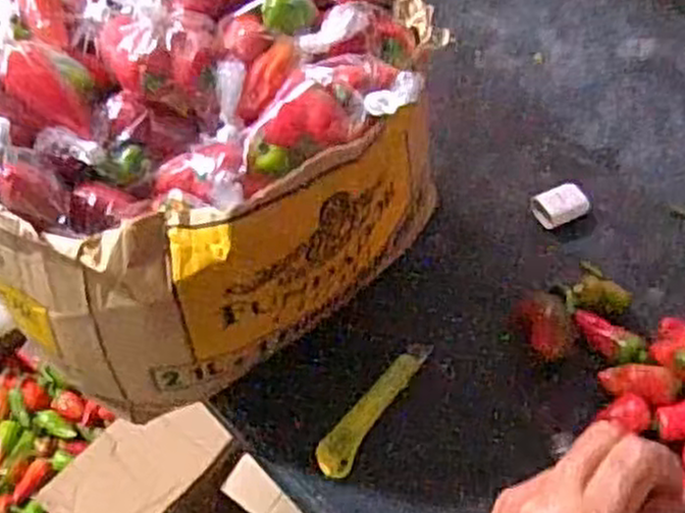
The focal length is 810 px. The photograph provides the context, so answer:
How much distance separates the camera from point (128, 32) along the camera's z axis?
59.0 centimetres

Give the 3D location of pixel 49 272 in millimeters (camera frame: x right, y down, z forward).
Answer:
(-209, 11, 568)

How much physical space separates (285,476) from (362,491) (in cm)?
6.7

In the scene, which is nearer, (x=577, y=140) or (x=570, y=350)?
(x=570, y=350)

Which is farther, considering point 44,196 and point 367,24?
point 367,24

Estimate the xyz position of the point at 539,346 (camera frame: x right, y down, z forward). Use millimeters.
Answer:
(177, 81, 729)

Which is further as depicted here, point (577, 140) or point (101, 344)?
point (577, 140)

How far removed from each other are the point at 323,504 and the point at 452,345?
18.6cm

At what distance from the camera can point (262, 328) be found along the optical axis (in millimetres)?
646

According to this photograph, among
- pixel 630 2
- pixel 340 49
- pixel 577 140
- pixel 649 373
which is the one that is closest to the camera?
pixel 340 49

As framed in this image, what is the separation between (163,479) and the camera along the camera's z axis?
3.776ft

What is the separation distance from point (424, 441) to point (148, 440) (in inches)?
24.47

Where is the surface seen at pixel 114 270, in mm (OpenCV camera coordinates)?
(-154, 9, 540)

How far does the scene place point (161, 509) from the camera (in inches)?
43.10

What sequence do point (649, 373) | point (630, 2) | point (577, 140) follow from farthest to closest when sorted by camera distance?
point (630, 2)
point (577, 140)
point (649, 373)

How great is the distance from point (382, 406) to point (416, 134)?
0.791ft

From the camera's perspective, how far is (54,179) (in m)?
0.566

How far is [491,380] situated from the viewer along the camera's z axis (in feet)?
2.368

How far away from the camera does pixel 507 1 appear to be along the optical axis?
101.7 cm

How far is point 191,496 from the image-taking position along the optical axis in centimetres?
111.6

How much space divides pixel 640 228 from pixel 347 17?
1.299ft

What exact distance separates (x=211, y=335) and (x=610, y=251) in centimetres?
41.9

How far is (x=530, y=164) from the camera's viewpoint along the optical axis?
870 mm
